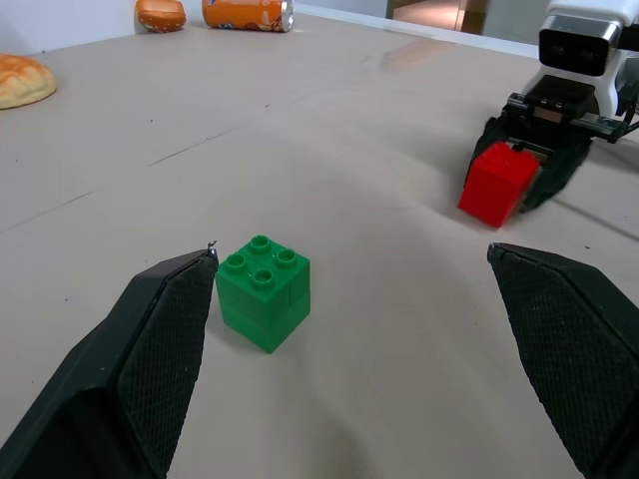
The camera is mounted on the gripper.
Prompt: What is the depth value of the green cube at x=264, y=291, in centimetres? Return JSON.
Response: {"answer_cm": 17.4}

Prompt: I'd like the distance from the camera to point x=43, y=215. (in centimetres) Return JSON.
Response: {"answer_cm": 28.8}

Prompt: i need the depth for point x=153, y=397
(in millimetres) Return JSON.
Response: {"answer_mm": 64}

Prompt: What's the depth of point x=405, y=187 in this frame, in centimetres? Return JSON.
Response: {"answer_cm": 31.7}

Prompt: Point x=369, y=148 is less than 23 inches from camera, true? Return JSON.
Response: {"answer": true}

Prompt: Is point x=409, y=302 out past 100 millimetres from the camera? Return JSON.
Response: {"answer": true}

